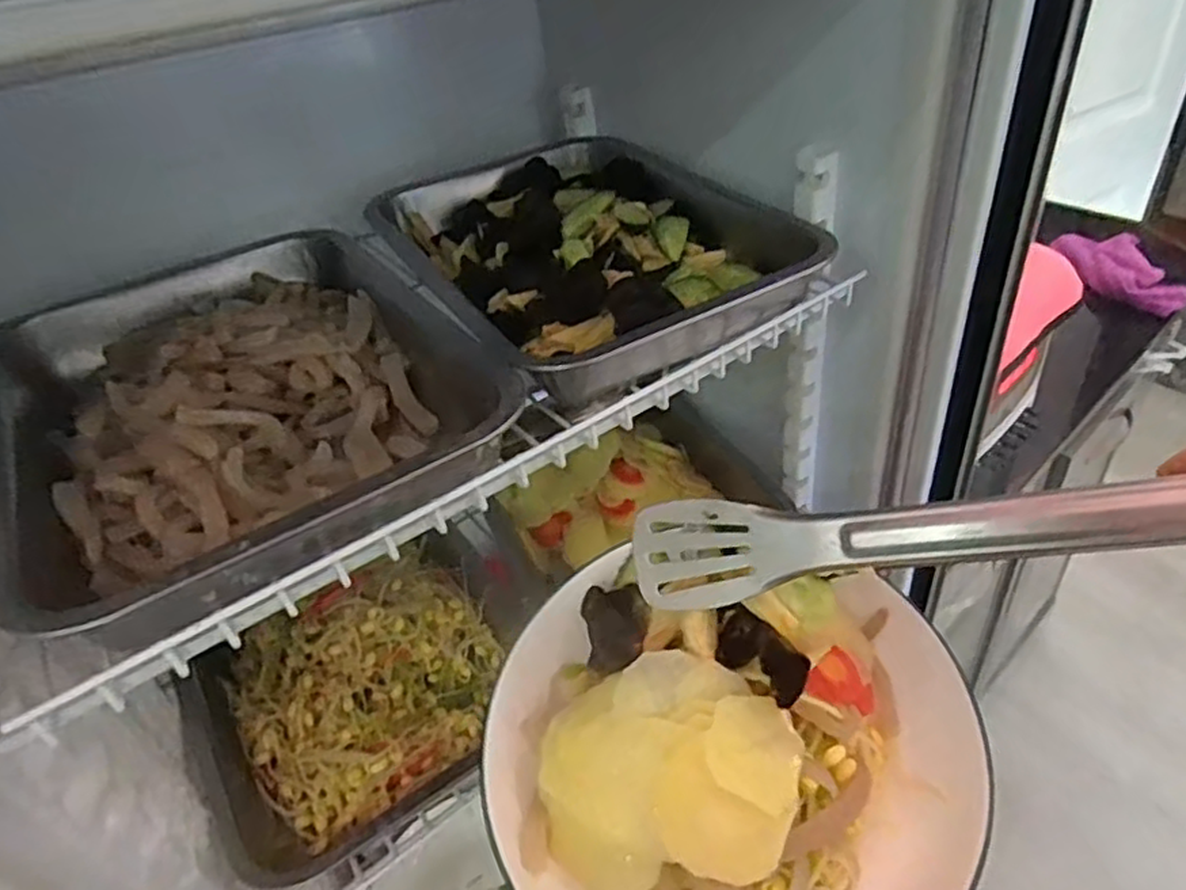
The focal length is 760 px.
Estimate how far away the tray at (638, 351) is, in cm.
51.9
